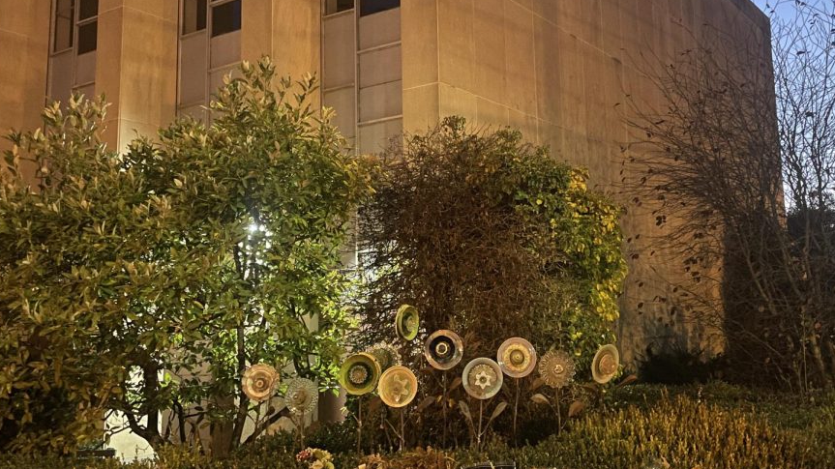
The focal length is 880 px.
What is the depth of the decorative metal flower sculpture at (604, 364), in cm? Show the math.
Endpoints: (604, 344), (604, 385)
Physical size ≈ 34.2 cm
Apparent size = 385 - 344 = 41 px
Distance from the camera = focal length · physical size / apparent size = 880 · 34.2 / 41 = 734.0 cm
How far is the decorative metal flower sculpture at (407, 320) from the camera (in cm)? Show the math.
Endpoints: (407, 304), (407, 341)
Physical size ≈ 33.1 cm
Apparent size = 341 - 304 = 37 px
Distance from the camera = focal length · physical size / apparent size = 880 · 33.1 / 37 = 787.2 cm
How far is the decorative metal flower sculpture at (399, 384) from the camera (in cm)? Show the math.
Endpoints: (397, 365), (397, 408)
Physical size ≈ 32.4 cm
Apparent size = 408 - 365 = 43 px
Distance from the camera = focal length · physical size / apparent size = 880 · 32.4 / 43 = 663.1 cm
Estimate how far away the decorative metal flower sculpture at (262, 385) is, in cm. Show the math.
Endpoints: (241, 382), (279, 382)
Physical size ≈ 28.2 cm
Apparent size = 279 - 241 = 38 px
Distance from the camera = focal length · physical size / apparent size = 880 · 28.2 / 38 = 653.1 cm
